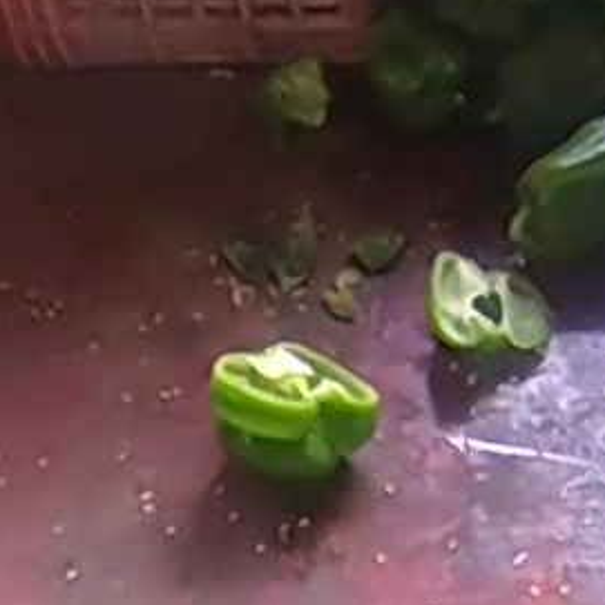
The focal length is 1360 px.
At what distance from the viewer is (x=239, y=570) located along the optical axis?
2.367 feet

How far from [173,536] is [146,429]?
0.275 feet

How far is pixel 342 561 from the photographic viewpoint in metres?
0.72

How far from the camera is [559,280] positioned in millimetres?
832

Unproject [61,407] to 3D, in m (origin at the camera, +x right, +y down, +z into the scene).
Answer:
(-0.141, 0.060, 0.827)

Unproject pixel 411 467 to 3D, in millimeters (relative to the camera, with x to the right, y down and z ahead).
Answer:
(61, 90, 759)

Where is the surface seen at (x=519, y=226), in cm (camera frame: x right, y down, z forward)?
(13.5, -4.7, 84.0)

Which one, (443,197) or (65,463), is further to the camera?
(443,197)

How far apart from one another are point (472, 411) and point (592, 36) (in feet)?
0.99

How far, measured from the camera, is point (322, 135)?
0.99 metres

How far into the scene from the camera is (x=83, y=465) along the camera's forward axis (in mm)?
789

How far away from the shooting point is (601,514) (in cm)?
71.6

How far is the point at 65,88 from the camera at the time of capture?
1062 mm

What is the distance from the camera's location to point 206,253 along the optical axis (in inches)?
35.93

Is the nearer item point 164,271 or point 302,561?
point 302,561

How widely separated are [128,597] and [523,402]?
0.24m

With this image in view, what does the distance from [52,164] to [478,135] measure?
31.6 centimetres

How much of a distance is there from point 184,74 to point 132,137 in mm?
74

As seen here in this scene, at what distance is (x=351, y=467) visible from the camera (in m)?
0.76

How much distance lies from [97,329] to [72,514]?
149mm
